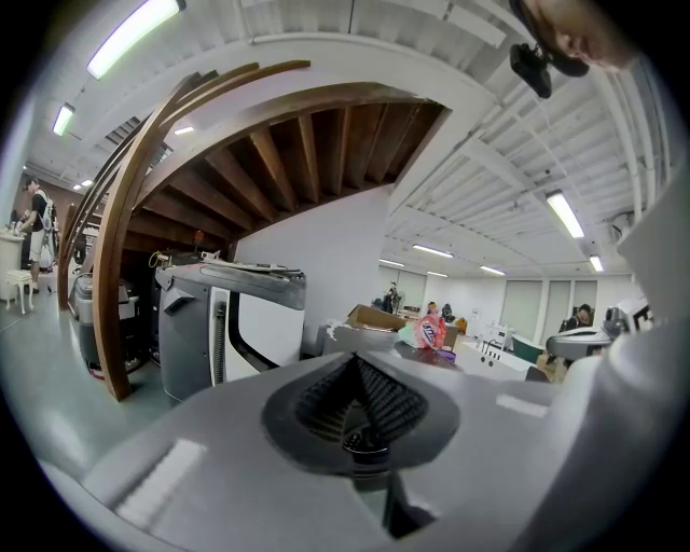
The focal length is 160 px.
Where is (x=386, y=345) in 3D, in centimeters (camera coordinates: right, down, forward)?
(18.7, 36.3, 76.2)

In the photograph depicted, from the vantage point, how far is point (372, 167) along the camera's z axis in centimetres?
157.0

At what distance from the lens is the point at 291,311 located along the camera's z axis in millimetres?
636

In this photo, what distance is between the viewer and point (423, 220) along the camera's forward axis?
276.0cm

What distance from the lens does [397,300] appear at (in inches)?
229.67

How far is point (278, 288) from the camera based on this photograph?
25.21 inches

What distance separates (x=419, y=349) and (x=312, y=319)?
1329mm

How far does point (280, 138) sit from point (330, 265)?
4.297 feet

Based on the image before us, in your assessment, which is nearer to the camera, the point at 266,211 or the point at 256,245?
the point at 266,211

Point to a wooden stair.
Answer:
[120, 249]

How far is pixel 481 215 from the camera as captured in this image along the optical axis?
214.6cm

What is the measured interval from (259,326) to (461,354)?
12.299ft

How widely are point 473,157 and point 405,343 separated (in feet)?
5.29

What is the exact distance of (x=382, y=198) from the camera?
6.365 ft

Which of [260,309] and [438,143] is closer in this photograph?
[260,309]

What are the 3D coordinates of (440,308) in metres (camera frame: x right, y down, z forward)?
(3.631, 1.420, 5.888)

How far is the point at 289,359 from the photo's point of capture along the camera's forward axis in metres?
0.63

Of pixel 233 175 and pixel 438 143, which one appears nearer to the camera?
pixel 233 175
